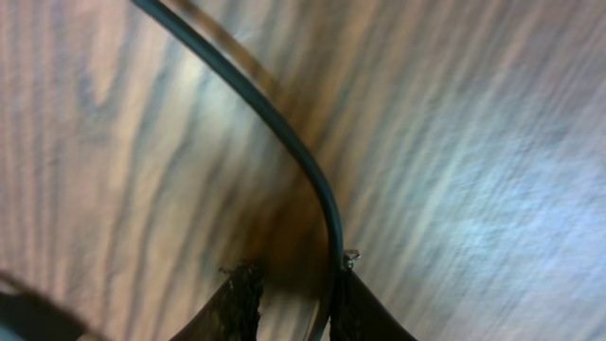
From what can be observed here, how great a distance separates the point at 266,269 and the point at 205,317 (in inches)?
1.40

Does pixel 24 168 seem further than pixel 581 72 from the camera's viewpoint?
Yes

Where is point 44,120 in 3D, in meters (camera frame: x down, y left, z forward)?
(-0.013, 0.071, 0.085)

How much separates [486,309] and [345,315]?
0.155 ft

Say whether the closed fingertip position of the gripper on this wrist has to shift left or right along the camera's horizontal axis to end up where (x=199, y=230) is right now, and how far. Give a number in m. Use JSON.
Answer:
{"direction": "left", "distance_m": 0.030}

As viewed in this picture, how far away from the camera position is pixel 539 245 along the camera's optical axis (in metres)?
0.085

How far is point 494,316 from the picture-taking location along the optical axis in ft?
0.310

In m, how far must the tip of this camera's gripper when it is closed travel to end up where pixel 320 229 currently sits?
0.019

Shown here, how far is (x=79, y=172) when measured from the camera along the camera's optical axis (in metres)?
0.090

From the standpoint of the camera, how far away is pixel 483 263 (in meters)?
0.088

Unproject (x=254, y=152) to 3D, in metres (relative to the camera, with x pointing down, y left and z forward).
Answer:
(-0.004, 0.012, 0.082)

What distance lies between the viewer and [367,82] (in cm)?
7.4

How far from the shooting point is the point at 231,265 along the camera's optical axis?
0.097 metres

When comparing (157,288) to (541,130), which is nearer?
(541,130)

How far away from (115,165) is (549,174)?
0.117 metres

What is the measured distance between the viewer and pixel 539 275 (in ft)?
0.288

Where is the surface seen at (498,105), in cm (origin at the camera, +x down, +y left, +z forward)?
(-1.5, -4.7, 7.3)

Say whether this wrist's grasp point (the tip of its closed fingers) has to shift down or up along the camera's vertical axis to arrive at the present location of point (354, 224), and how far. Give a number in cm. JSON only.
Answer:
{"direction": "up", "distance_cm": 1.9}

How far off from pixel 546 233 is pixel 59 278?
0.505 feet

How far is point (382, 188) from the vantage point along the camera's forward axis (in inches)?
3.27

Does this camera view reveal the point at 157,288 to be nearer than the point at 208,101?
No

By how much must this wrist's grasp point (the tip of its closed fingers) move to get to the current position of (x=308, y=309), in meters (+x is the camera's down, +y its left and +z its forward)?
(0.011, -0.003, 0.004)

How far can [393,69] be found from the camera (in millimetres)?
72

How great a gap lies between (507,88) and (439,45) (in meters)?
0.019

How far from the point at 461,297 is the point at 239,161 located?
0.258 feet
